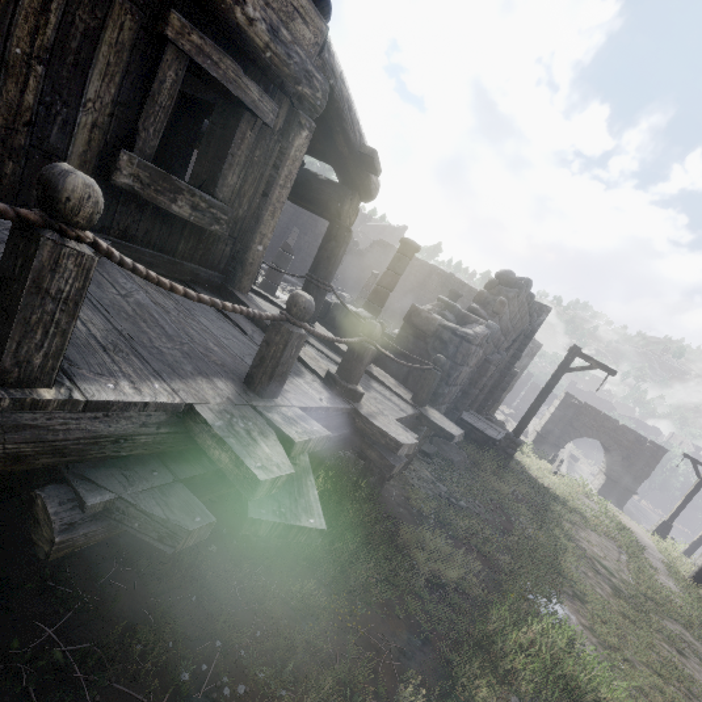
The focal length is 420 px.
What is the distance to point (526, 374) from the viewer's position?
7188cm

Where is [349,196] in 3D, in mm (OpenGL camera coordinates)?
(-27, 2378, -6588)

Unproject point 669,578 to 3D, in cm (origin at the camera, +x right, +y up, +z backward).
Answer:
(954, -682, -1249)

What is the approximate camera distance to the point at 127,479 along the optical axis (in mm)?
2080

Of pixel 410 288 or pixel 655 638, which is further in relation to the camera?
pixel 410 288

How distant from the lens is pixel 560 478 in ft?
68.1

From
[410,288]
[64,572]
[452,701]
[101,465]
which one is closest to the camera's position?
[101,465]

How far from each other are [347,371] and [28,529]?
2948mm

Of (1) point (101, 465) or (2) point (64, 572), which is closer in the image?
(1) point (101, 465)

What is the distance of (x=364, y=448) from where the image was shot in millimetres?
4102

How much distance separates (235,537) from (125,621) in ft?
5.27

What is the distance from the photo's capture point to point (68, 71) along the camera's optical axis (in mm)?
3050

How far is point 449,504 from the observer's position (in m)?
8.59

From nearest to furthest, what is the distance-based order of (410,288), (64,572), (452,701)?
(64,572)
(452,701)
(410,288)

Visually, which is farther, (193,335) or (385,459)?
(385,459)

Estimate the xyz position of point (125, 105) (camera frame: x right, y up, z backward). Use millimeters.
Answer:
(-1815, 1962, -3416)

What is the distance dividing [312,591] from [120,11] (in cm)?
526

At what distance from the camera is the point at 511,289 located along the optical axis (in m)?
10.8

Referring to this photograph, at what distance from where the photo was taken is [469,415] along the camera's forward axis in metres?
17.8

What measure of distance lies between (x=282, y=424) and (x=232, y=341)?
4.28 ft

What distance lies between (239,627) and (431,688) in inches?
80.1

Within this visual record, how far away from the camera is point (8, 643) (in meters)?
2.53

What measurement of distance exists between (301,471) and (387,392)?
3.31 metres
